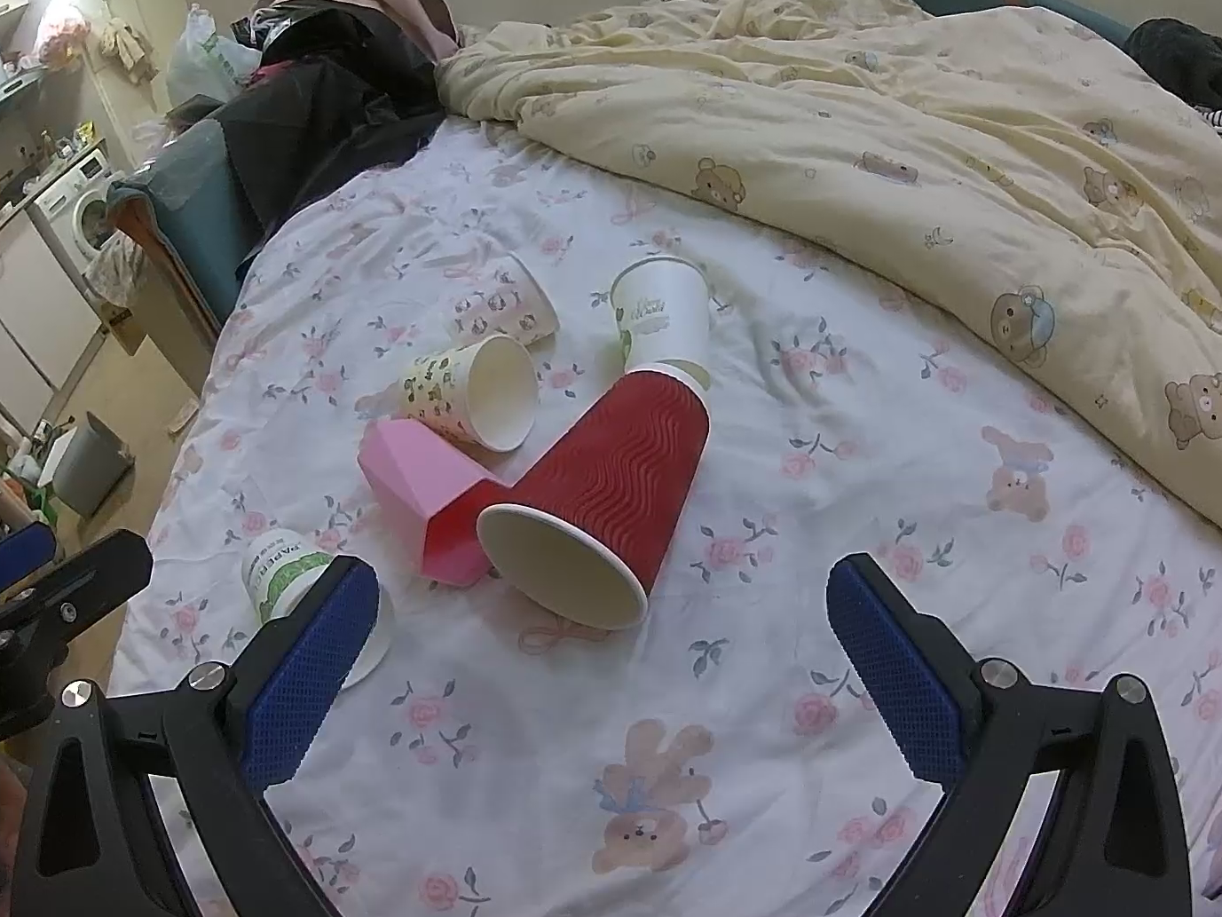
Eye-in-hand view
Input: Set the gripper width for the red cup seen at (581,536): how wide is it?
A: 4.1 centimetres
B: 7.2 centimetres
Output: B
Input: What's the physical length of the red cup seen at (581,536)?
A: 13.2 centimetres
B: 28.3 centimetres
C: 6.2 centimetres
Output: A
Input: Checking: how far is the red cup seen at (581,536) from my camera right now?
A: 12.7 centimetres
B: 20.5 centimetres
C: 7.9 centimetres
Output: B
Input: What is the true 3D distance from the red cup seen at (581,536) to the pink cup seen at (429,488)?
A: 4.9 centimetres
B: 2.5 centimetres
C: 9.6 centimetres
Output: C
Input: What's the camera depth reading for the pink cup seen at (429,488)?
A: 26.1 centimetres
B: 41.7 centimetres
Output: A
